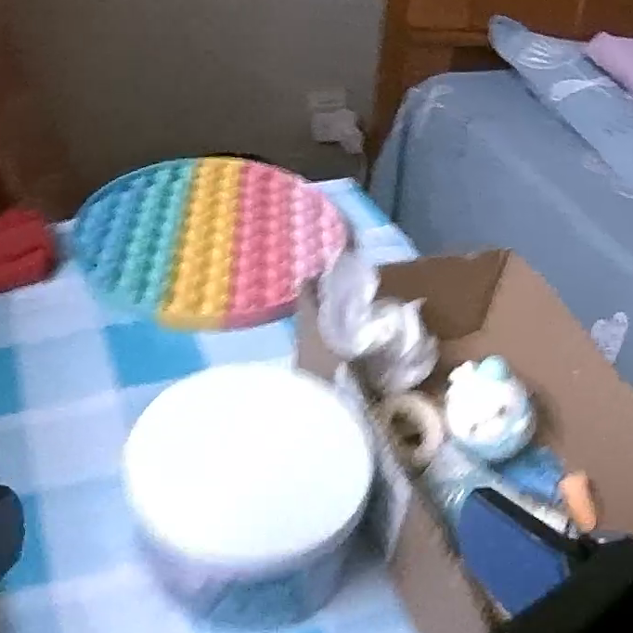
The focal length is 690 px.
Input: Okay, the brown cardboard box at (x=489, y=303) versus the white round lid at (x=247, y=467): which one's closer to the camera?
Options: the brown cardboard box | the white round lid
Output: the white round lid
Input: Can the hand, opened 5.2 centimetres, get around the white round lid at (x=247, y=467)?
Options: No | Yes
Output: No
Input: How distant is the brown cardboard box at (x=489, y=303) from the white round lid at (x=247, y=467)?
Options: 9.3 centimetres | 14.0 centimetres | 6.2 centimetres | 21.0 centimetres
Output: 21.0 centimetres
